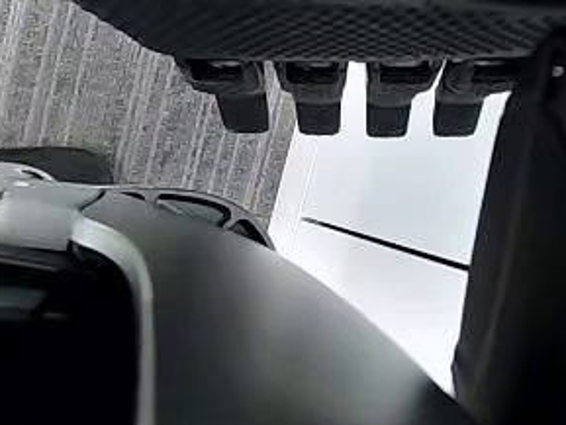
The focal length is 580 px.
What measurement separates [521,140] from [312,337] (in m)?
0.031

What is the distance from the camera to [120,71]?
0.596 meters

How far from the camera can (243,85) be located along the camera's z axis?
4.76 inches

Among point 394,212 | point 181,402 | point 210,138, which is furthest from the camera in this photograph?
point 210,138

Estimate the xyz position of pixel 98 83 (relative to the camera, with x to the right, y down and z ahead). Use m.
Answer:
(-0.172, -0.122, 0.593)

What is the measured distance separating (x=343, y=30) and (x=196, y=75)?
4.5cm

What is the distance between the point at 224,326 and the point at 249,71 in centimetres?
6.3

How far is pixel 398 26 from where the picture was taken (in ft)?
0.242

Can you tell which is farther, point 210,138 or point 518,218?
point 210,138

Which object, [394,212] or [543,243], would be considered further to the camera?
[394,212]

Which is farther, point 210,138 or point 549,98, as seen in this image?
point 210,138

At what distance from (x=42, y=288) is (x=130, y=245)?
0.023 meters

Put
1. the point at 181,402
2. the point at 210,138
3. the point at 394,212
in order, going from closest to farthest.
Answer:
1. the point at 181,402
2. the point at 394,212
3. the point at 210,138

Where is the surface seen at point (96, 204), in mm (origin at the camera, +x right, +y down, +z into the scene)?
(-33, -1, 111)

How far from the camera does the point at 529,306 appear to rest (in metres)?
0.057

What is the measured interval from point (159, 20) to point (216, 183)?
1.837 ft

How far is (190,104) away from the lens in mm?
620

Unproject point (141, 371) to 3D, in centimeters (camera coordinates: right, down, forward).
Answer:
(-1.3, 1.5, 5.8)

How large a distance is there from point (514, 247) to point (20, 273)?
0.083 metres

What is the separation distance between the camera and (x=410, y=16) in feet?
0.232

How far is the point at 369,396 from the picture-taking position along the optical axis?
0.057 meters

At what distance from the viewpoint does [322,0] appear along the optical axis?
6.3 cm

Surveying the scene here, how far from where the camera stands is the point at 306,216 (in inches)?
23.13
